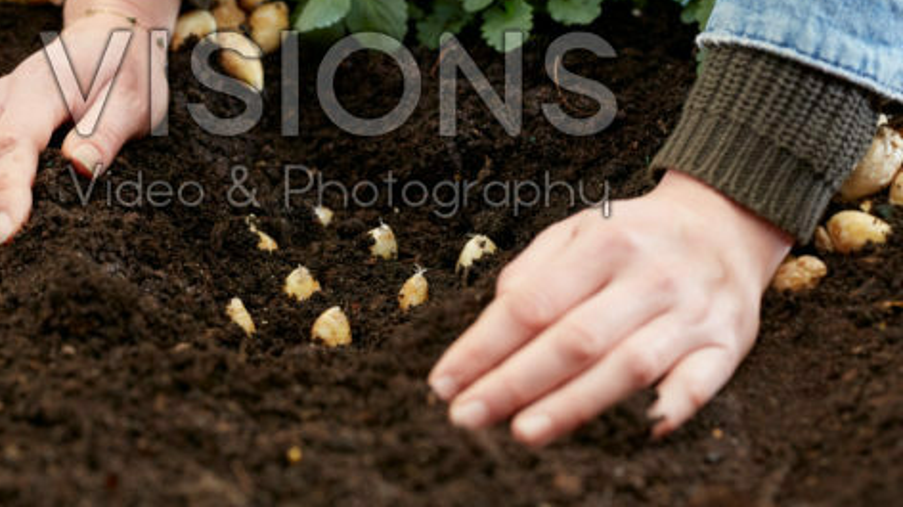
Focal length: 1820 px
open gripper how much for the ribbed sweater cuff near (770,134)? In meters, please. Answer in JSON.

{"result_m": 0.084}

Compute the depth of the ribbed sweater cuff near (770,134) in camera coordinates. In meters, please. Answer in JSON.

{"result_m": 0.840}

